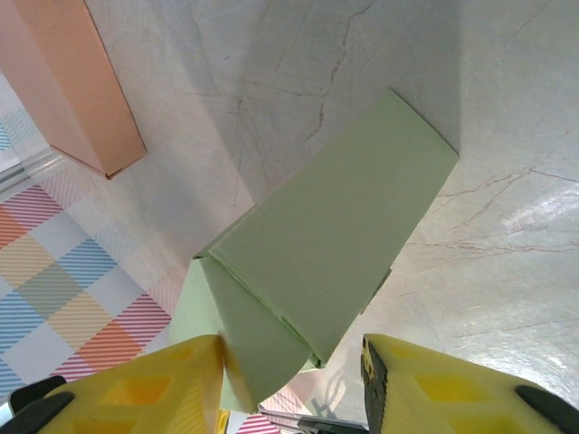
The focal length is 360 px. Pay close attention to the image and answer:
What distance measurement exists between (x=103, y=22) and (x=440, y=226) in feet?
0.804

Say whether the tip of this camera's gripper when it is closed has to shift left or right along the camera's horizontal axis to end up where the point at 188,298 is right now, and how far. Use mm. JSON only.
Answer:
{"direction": "left", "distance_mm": 30}

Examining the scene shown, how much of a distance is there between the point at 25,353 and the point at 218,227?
610mm

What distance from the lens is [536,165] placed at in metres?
0.125

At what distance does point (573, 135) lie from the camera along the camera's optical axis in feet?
0.369

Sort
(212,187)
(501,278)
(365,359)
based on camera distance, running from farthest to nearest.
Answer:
(212,187)
(501,278)
(365,359)

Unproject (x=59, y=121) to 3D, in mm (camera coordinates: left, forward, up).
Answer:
(180, 281, 77)

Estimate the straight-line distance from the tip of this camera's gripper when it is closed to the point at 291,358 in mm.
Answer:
7

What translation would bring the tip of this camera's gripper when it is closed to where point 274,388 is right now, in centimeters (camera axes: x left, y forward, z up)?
(0.4, -1.0, -0.5)

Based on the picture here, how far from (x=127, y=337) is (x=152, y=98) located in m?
0.636

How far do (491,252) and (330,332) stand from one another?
0.107 metres

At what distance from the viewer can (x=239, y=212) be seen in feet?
0.915

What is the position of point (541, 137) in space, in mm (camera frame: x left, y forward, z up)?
(-86, 119, 27)

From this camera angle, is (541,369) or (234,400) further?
(541,369)

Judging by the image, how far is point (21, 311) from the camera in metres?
0.693

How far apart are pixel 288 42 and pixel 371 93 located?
0.044 metres

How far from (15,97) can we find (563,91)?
0.580 metres

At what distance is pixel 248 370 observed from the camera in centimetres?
8.2

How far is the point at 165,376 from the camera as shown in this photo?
70 mm

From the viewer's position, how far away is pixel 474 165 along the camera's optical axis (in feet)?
0.455

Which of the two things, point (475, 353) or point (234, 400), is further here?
point (475, 353)

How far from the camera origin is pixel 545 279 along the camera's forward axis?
15.0 centimetres

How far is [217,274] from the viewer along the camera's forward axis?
89 mm

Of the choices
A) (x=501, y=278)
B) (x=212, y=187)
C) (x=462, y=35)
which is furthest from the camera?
(x=212, y=187)

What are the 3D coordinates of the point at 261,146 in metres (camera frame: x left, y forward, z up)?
(0.014, 0.213, 0.043)

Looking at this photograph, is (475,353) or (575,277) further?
(475,353)

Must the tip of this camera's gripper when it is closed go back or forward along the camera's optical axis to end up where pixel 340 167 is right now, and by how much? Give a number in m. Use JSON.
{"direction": "forward", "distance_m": 0.020}
